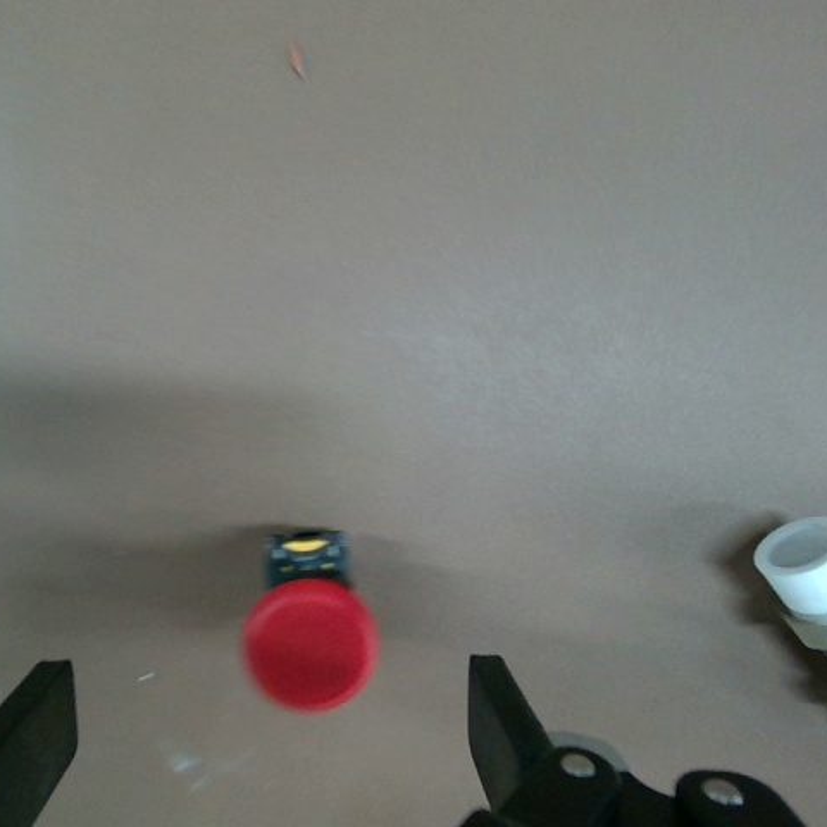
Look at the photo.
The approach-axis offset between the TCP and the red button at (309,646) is 2.8 centimetres.
